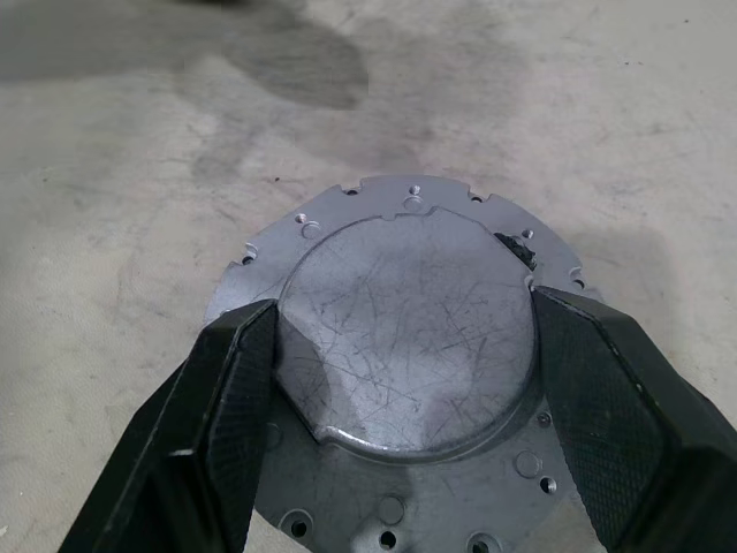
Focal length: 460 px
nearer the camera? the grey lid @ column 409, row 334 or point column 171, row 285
The grey lid @ column 409, row 334.

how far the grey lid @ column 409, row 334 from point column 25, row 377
4.7 inches.

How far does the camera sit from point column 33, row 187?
6.8 inches.

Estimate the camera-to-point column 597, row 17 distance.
8.9 inches.

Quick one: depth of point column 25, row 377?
5.4 inches.

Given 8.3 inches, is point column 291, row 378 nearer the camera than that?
Yes.

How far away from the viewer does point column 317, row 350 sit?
3.8 inches.

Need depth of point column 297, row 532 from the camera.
3.3 inches.

